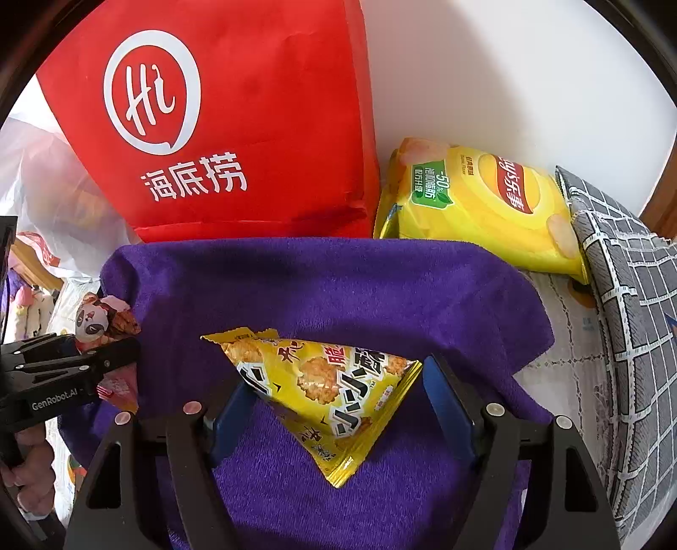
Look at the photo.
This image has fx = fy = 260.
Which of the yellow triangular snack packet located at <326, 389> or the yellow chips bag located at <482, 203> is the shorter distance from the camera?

the yellow triangular snack packet

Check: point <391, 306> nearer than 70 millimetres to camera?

no

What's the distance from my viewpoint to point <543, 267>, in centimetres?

15.6 centimetres

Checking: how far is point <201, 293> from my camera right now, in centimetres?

18.8 centimetres

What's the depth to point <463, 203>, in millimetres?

156 millimetres

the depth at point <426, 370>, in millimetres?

103 millimetres

